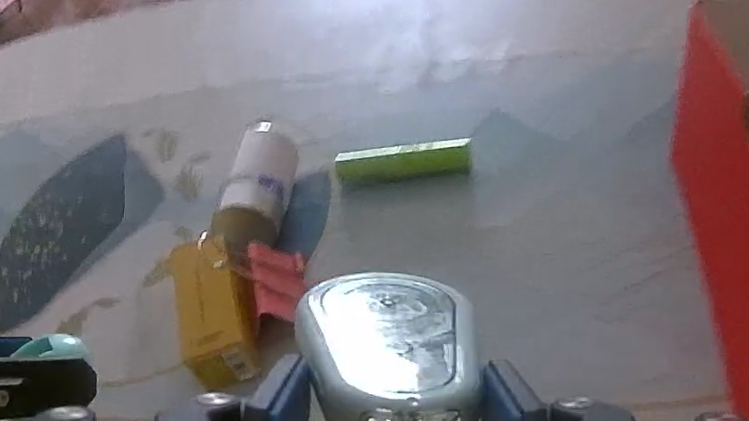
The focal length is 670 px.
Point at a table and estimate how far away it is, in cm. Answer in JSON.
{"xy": [501, 36], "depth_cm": 48.6}
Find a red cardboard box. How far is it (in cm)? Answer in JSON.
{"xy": [744, 214], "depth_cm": 24.2}
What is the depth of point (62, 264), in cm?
38.0
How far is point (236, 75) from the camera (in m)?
0.502
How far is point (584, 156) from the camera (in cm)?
38.1
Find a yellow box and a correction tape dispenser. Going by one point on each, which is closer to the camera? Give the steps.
Yellow box: at (215, 321), depth ≈ 29.0 cm
Correction tape dispenser: at (390, 348), depth ≈ 13.1 cm
Compare the depths: 13.1 < 29.0
Answer: correction tape dispenser
